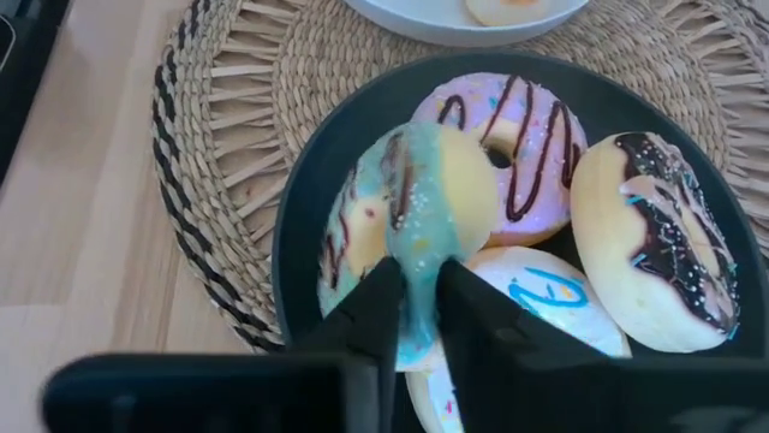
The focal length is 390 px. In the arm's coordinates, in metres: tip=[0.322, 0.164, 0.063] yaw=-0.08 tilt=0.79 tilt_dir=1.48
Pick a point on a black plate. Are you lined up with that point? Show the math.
Black plate: at (294, 217)
Spot straight below the gripper: (424, 281)
Gap right in the image ≈ -0.047 m
Gap up in the image ≈ 0.037 m
Image right, in the arm's axes = (cos(yaw), sin(yaw)) = (cos(-0.08), sin(-0.08)) = (0.997, -0.080)
Image up, in the arm's axes = (-sin(yaw), cos(yaw)) = (0.080, 0.997)
Move = gap right * image right + gap up * image up = -0.047 * (0.997, -0.080) + 0.037 * (0.080, 0.997) = (-0.044, 0.041) m
New position = tip + move = (0.322, 0.164) + (-0.044, 0.041) = (0.278, 0.205) m
Distance to move = sqrt((-0.044)^2 + 0.041^2) = 0.060 m
Lined up (within 0.02 m)? 0.060 >= 0.02, so no
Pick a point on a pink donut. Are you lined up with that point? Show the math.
Pink donut: at (517, 134)
Spot straight below the gripper: (424, 281)
Gap right in the image ≈ 0.047 m
Gap up in the image ≈ 0.074 m
Image right, in the arm's axes = (cos(yaw), sin(yaw)) = (cos(-0.08), sin(-0.08)) = (0.997, -0.080)
Image up, in the arm's axes = (-sin(yaw), cos(yaw)) = (0.080, 0.997)
Move = gap right * image right + gap up * image up = 0.047 * (0.997, -0.080) + 0.074 * (0.080, 0.997) = (0.053, 0.070) m
New position = tip + move = (0.322, 0.164) + (0.053, 0.070) = (0.375, 0.234) m
Distance to move = sqrt(0.053^2 + 0.070^2) = 0.088 m
Lined up (within 0.02 m)? 0.088 >= 0.02, so no
